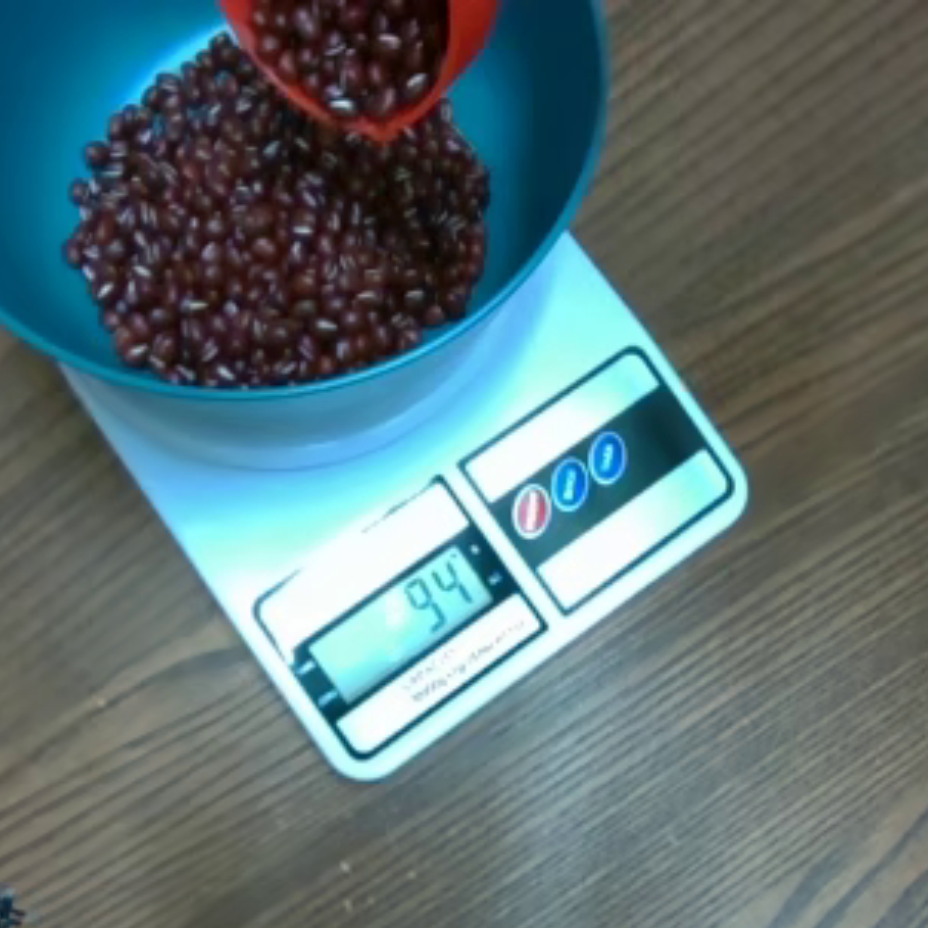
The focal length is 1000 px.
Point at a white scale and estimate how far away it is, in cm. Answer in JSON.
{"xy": [411, 565], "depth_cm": 29.4}
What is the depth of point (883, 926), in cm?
30.0
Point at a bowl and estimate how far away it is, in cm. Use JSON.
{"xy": [10, 75], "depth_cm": 26.2}
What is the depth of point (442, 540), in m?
0.295
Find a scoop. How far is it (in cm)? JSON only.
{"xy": [372, 127], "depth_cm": 23.0}
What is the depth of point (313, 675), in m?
0.287
